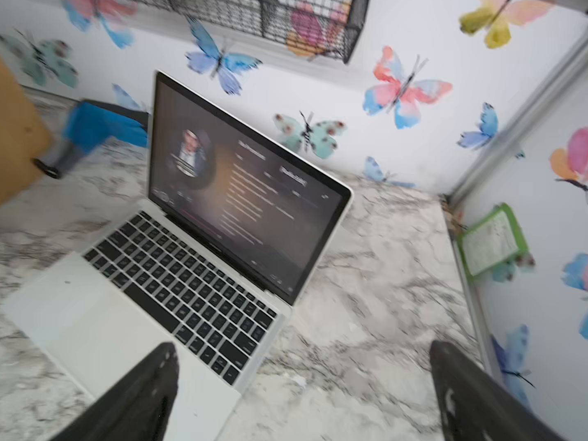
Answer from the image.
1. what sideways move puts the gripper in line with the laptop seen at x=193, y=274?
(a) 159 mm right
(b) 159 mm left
(b)
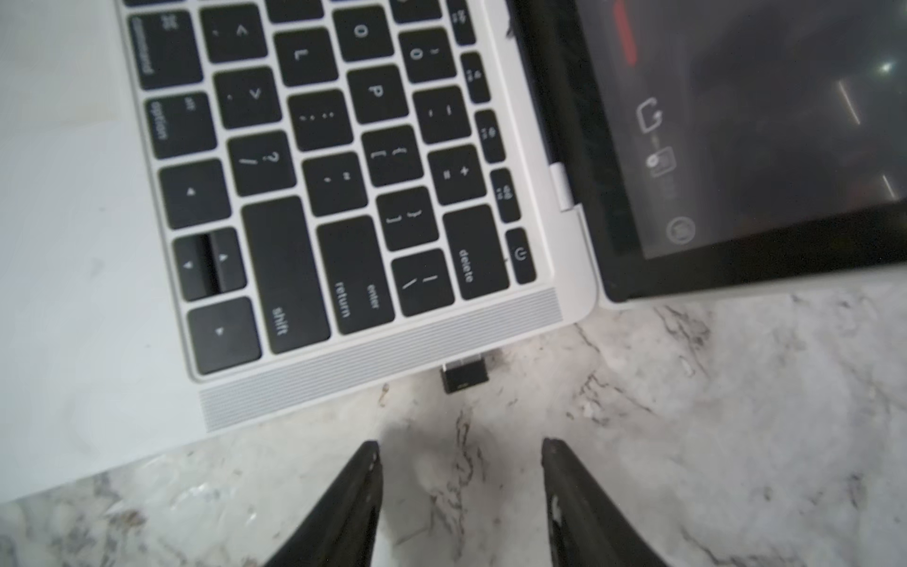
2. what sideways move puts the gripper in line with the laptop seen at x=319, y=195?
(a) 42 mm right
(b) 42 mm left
(b)
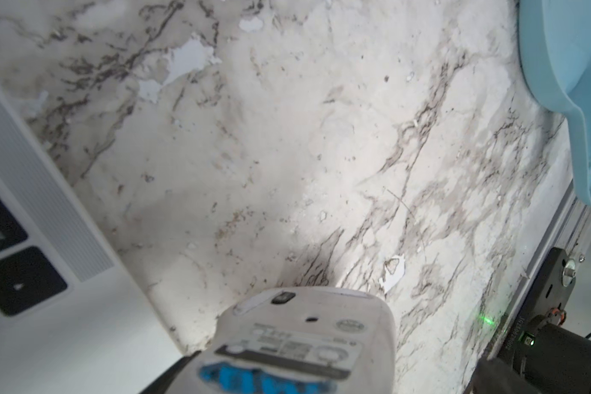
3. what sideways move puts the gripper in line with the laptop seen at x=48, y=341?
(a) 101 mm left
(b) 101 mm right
(a)
